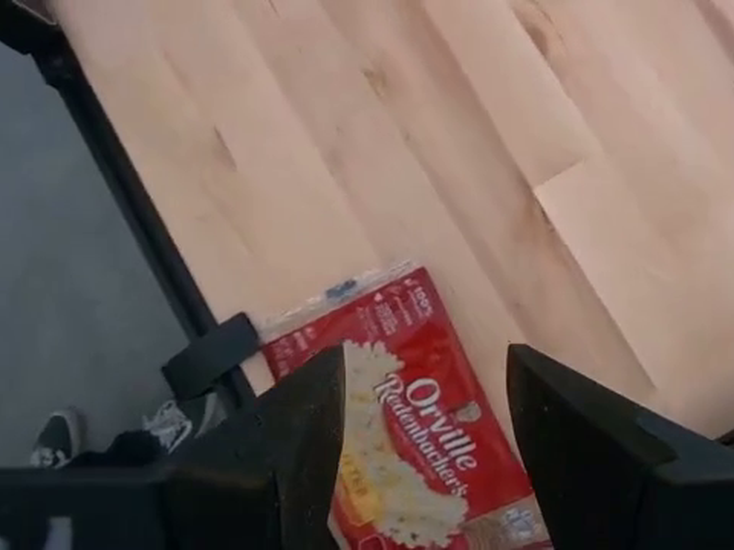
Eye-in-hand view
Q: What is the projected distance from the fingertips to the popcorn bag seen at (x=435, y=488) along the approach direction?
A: approx. 4.3 inches
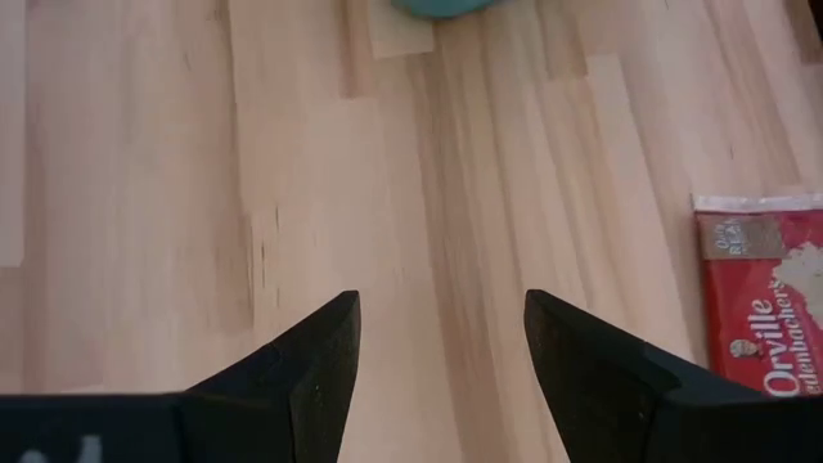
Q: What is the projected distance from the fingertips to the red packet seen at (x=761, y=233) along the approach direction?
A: approx. 5.2 inches
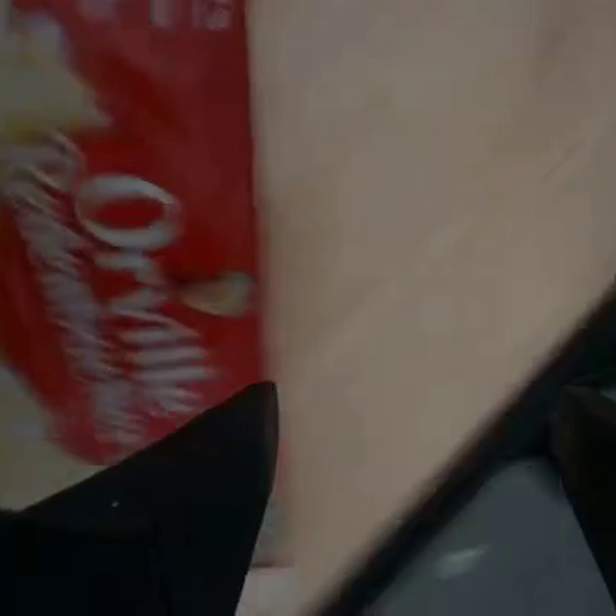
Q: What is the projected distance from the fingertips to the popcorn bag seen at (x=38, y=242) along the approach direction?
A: approx. 1.1 inches
